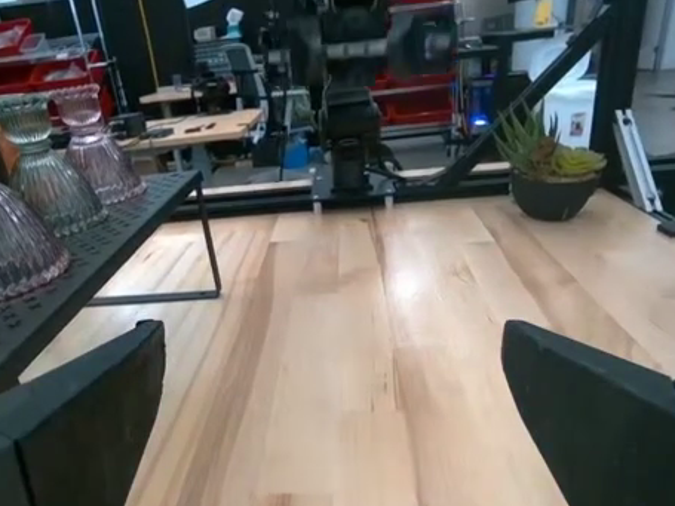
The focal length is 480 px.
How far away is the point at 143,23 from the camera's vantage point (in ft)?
14.227

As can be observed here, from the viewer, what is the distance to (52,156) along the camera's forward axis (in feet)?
1.061

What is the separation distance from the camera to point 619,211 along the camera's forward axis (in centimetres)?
63.9

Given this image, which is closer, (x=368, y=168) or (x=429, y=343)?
(x=429, y=343)

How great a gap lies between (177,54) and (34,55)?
1.286 meters

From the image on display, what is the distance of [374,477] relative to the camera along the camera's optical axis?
288 mm

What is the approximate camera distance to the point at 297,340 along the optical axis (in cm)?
42.7

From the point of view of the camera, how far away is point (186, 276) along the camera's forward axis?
1.871ft

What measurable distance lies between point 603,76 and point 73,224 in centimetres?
67.9

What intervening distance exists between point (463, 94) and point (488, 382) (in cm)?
385.2

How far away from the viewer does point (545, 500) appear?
0.268 meters

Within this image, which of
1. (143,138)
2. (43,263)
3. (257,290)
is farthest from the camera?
(143,138)

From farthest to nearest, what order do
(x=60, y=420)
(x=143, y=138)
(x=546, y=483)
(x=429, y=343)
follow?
(x=143, y=138) > (x=429, y=343) > (x=546, y=483) > (x=60, y=420)

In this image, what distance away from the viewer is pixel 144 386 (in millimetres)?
89

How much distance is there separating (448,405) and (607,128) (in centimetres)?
54.3

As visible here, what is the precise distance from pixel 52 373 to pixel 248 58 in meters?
3.540

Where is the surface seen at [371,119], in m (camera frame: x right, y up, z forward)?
(0.047, 0.190, 0.695)

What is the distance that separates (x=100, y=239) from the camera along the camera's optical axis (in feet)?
0.998

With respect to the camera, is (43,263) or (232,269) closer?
(43,263)

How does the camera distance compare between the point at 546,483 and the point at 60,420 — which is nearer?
the point at 60,420

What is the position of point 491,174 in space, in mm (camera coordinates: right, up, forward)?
(228, 117, 740)

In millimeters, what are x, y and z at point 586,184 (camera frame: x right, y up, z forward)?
(296, 81, 600)

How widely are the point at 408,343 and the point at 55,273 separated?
10.82 inches
